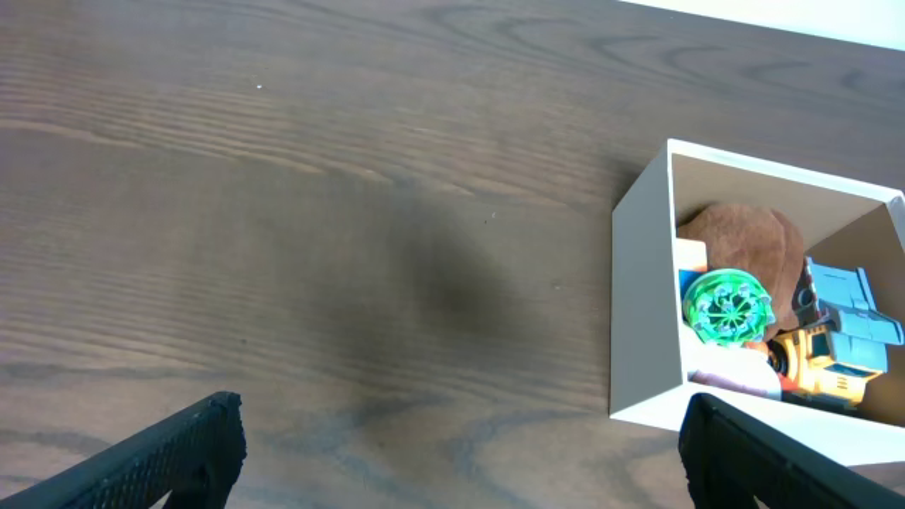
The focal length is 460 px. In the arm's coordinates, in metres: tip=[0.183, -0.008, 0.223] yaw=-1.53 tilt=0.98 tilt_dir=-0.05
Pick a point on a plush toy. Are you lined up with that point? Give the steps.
Plush toy: pixel (750, 235)
Going straight down, the gripper lands at: (404, 483)
Gap right in the image ~ 0.233 m
Gap up in the image ~ 0.159 m
Image right, in the arm's axes = (cos(yaw), sin(yaw)) = (cos(-1.53), sin(-1.53)) = (0.041, -0.999)
Image up, in the arm's axes = (-sin(yaw), cos(yaw)) = (0.999, 0.041)
Move = gap right * image right + gap up * image up = 0.233 * (0.041, -0.999) + 0.159 * (0.999, 0.041) = (0.168, -0.226) m
Target = tip + move = (0.183, -0.008) + (0.168, -0.226) = (0.351, -0.234) m
Distance to move = sqrt(0.168**2 + (-0.226)**2) = 0.282 m
Lined up (within 0.02 m)? 0.282 >= 0.02, so no
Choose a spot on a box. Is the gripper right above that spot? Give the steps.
Box: pixel (846, 212)
Going straight down, the gripper lands at: (404, 483)
Gap right in the image ~ 0.336 m
Gap up in the image ~ 0.195 m
Image right, in the arm's axes = (cos(yaw), sin(yaw)) = (cos(-1.53), sin(-1.53)) = (0.041, -0.999)
Image up, in the arm's axes = (-sin(yaw), cos(yaw)) = (0.999, 0.041)
Move = gap right * image right + gap up * image up = 0.336 * (0.041, -0.999) + 0.195 * (0.999, 0.041) = (0.209, -0.328) m
Target = tip + move = (0.183, -0.008) + (0.209, -0.328) = (0.392, -0.336) m
Distance to move = sqrt(0.209**2 + (-0.328)**2) = 0.389 m
Lined up (within 0.02 m)? 0.389 >= 0.02, so no
